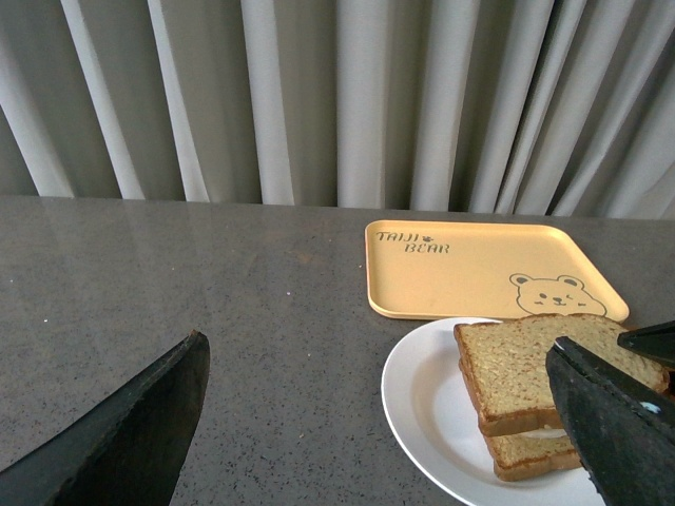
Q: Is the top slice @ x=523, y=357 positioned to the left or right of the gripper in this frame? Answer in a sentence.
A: Relative to the end effector, the top slice @ x=523, y=357 falls on the right.
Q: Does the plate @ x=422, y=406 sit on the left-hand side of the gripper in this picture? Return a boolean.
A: false
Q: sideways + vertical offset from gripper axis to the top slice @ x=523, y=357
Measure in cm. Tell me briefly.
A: Shift 14.5 cm to the right and 17.3 cm down.
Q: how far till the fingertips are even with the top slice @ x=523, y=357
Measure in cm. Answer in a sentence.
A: To be level with the top slice @ x=523, y=357, the gripper must still advance 18.0 cm.
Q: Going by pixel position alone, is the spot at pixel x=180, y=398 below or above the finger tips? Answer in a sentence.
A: The spot at pixel x=180, y=398 appears below the finger tips in the photo.
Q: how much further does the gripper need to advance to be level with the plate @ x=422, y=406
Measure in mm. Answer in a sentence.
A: The plate @ x=422, y=406 lies ahead of the gripper tips, along the gripper axis, by 177 mm.
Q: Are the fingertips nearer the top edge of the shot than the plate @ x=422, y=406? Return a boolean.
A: True.
